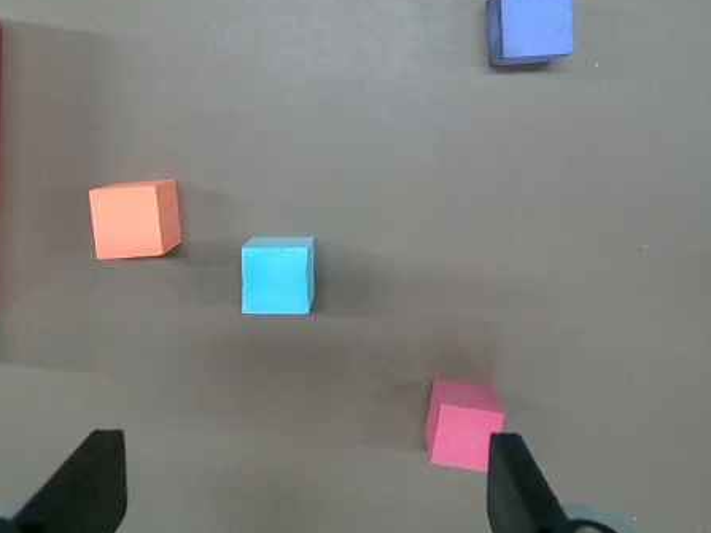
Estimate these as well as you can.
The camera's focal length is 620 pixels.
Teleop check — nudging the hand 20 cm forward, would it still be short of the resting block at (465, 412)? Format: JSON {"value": true}
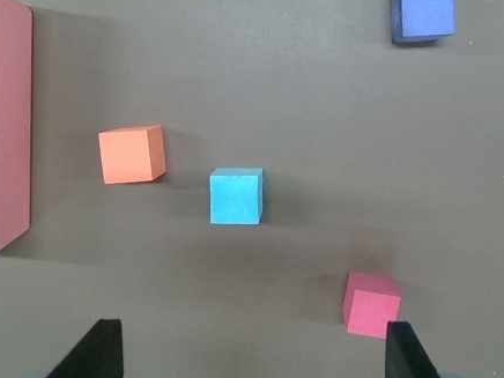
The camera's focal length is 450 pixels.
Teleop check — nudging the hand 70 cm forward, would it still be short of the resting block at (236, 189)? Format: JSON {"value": false}
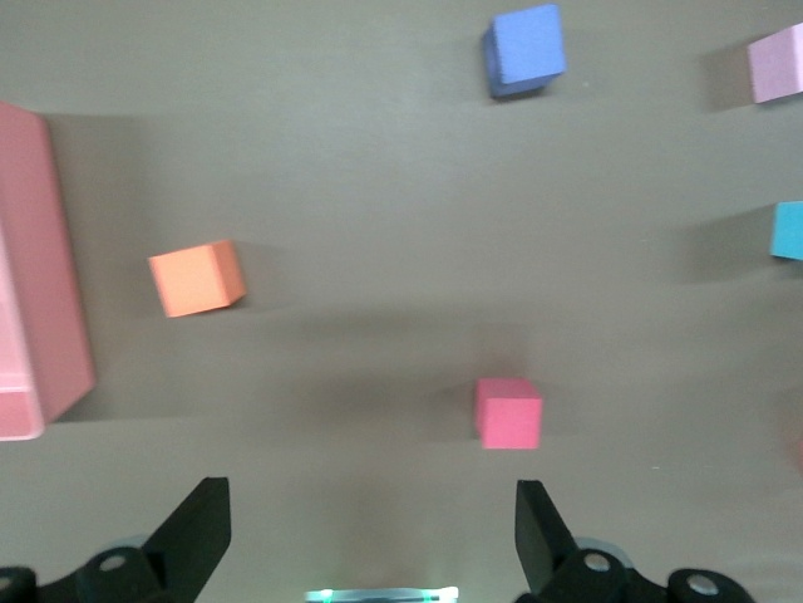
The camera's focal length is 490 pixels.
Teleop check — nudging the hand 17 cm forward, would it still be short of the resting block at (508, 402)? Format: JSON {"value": true}
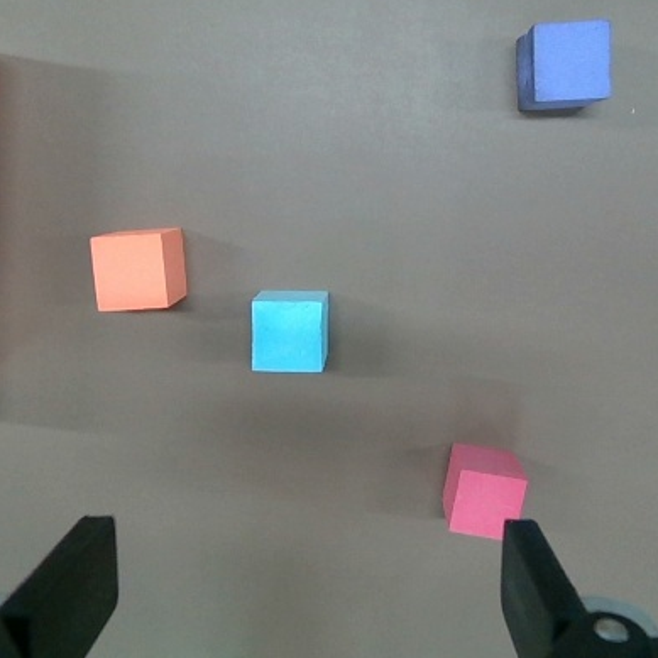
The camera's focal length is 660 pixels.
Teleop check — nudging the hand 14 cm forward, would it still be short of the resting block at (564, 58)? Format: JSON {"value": true}
